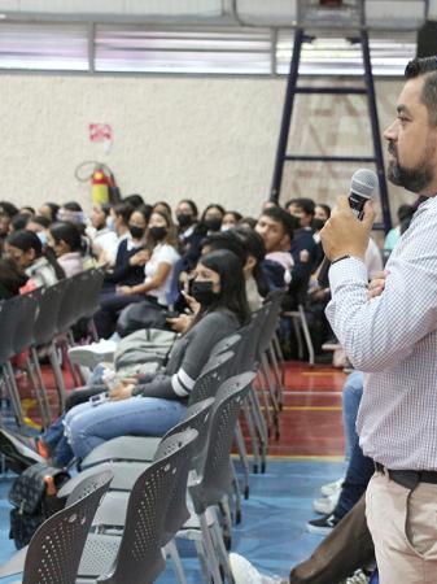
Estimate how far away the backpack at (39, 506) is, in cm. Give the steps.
Edge pixels: (70, 474), (9, 537)
Actual size ≈ 29.2 cm
Apparent size = √((70 − 9)² + (537 − 474)²) = 88 px
Focal length ≈ 1220 px
Depth = focal length × actual size ÷ apparent size = 1220 × 29.2 ÷ 88 = 404.8 cm
